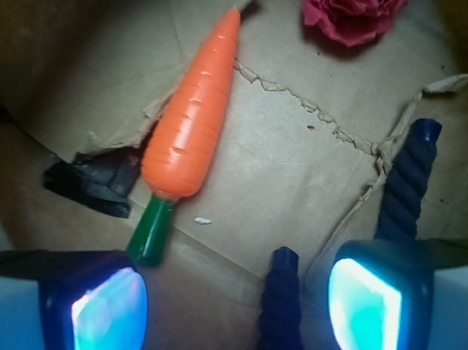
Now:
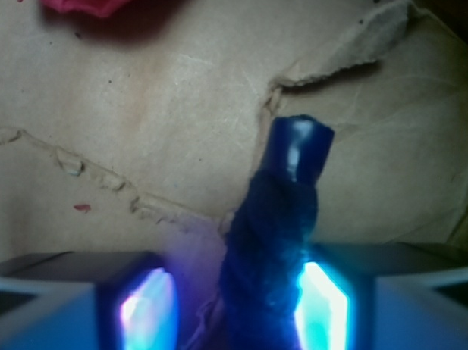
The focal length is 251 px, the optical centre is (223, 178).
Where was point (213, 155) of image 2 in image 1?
[372, 116]
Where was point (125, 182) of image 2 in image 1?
[333, 120]
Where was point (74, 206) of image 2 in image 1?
[307, 126]
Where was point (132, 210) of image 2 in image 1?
[333, 133]
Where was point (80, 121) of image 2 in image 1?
[316, 90]
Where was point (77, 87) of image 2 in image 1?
[316, 75]
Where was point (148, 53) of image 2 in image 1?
[349, 67]
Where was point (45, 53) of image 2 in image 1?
[302, 55]
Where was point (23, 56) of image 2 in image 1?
[289, 53]
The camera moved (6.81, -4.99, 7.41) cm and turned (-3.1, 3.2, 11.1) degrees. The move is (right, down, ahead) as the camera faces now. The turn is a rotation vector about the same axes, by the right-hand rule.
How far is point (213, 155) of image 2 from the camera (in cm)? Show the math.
Same point in image 1: (372, 116)
Lens distortion: too large to triangulate
Depth ≈ 6.1 cm
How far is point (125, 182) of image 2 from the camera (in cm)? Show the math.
Same point in image 1: (333, 120)
Lens distortion: small
Corrected for the turn = (333, 120) rotated by (3.1, -3.2, -11.1) degrees = (304, 88)
Parallax in x = 304 − 125 = 179 px
Pixels from centre = 304 − 223 = 81 px
Depth = (focal length × move right − pixels from centre × move ahead) ÷ parallax = (251 × 6.81 − 81 × 7.41) ÷ 179 = (1709.31 − 600.21) ÷ 179 = 1109.1 ÷ 179 = 6.2 cm
